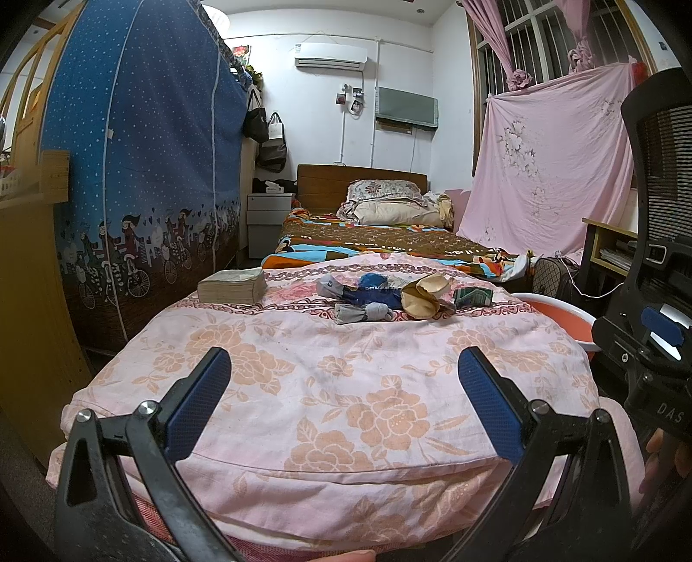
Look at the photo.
- depth from camera for the spot at (232, 394)
Report lengths in inches. Round it. Leave out the unit.
= 7
- Depth estimate for the spot at (448, 211), please. Report lengths in inches. Round it. Leave out the unit.
= 91
- I need to know which of the spot at (253, 393) and the spot at (248, 454) is farther from the camera.
= spot at (253, 393)
